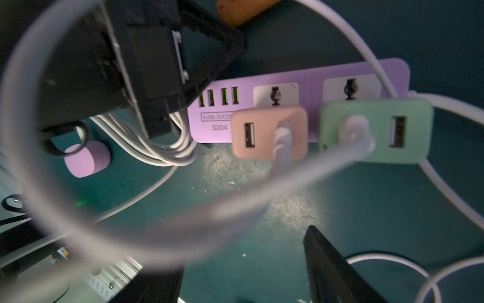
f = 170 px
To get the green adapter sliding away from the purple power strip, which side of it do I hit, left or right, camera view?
left
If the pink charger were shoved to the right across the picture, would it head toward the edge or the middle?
the middle
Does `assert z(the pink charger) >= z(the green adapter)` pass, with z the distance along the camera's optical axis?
yes
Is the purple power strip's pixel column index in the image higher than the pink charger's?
yes
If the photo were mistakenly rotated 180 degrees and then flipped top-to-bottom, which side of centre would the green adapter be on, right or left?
left
